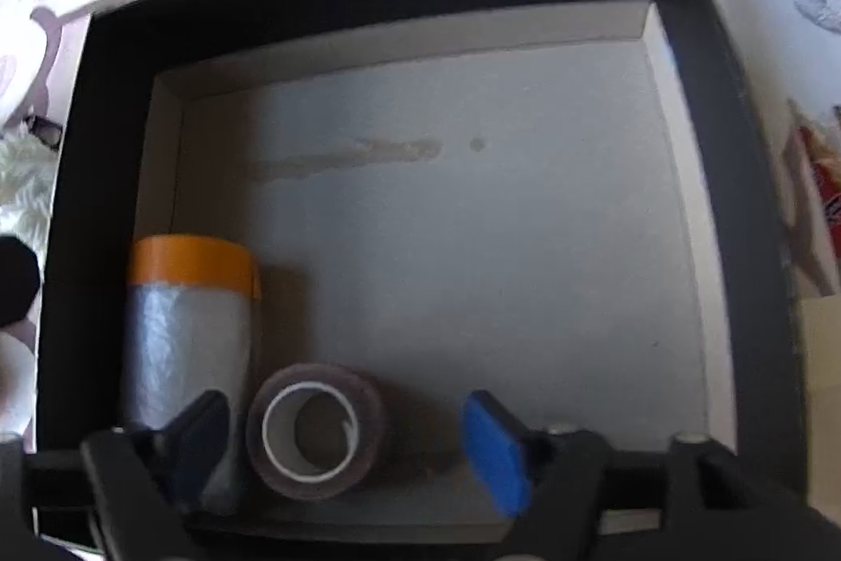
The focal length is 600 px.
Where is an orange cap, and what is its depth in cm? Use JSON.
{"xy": [159, 258], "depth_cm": 17.9}
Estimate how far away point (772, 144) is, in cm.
18.8
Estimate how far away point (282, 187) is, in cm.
22.1
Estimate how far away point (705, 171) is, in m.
0.157
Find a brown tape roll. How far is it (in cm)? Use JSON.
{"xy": [309, 406], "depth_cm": 18.9}
